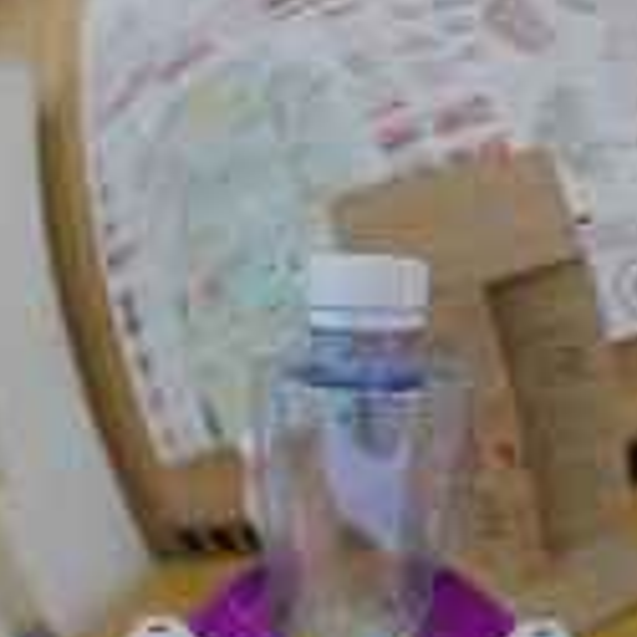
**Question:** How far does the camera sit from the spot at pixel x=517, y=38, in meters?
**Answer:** 0.489 m

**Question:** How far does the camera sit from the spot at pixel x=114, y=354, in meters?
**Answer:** 0.738 m

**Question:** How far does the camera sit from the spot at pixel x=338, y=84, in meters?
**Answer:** 0.580 m

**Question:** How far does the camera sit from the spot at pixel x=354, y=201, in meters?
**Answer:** 0.370 m

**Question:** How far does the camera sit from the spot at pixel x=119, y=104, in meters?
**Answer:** 0.718 m

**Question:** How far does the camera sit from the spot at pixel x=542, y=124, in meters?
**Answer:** 0.490 m

